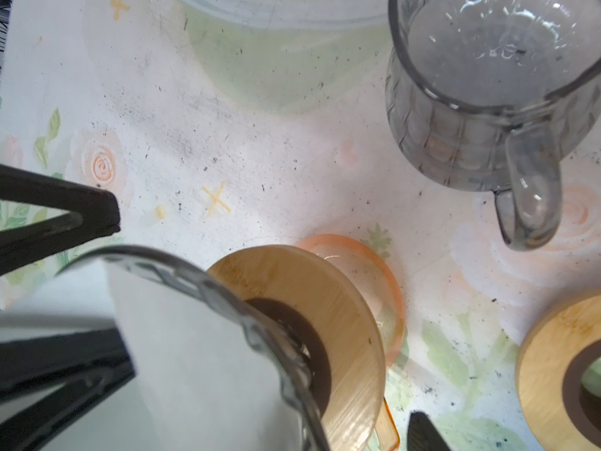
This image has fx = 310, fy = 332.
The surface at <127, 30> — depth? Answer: Approximately 309 mm.
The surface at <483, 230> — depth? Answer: Approximately 176 mm.
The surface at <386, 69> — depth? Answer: Approximately 203 mm.
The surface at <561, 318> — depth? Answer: Approximately 137 mm.
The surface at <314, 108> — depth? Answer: Approximately 228 mm.
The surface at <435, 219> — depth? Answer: Approximately 190 mm.
